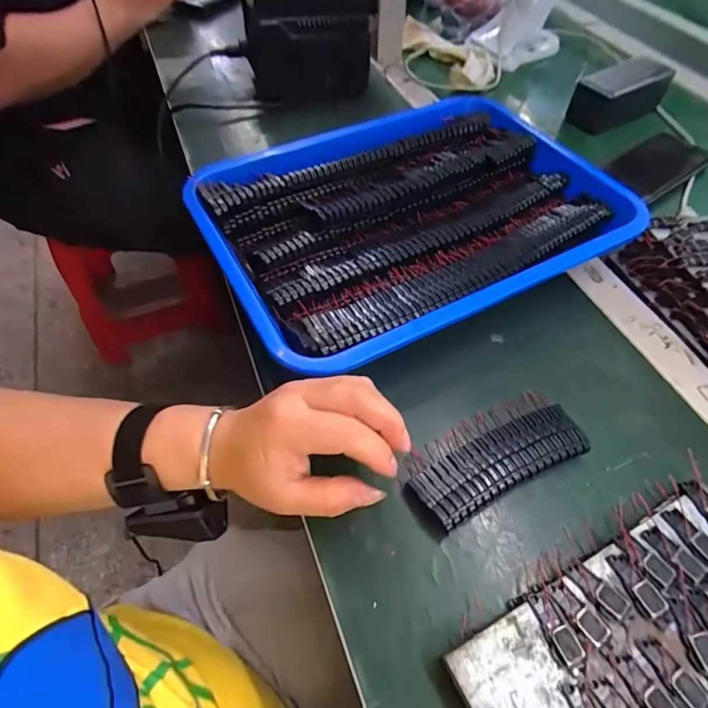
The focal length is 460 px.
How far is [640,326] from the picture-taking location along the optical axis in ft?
1.263

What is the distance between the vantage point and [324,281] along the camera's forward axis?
37.0 centimetres

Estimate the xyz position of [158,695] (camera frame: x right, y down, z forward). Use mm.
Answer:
(-109, 189, 255)

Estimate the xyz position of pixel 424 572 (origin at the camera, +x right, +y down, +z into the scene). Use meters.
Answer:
(0.042, 0.130, 0.274)

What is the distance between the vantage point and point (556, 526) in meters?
0.291

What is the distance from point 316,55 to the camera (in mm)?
562

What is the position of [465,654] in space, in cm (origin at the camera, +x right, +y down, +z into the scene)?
(5.8, 15.5, 23.7)

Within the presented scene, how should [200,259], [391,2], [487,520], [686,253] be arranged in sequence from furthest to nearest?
[200,259], [391,2], [686,253], [487,520]

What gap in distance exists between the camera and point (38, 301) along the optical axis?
1.533 metres

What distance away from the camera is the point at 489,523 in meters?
0.292

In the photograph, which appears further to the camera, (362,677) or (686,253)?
(686,253)

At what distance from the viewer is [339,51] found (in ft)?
1.879

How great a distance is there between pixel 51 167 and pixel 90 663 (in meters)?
0.896

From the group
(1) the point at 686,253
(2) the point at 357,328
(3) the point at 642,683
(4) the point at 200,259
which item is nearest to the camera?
(3) the point at 642,683

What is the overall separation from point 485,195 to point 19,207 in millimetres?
910

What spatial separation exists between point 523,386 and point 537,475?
73 mm

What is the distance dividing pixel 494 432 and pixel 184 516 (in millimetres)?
224

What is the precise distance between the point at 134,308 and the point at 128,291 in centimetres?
7.7

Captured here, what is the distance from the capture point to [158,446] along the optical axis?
301mm

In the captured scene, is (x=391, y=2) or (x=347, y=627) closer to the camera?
(x=347, y=627)

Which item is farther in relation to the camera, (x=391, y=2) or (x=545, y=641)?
(x=391, y=2)

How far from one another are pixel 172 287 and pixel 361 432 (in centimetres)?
145.8

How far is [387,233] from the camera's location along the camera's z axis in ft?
1.412
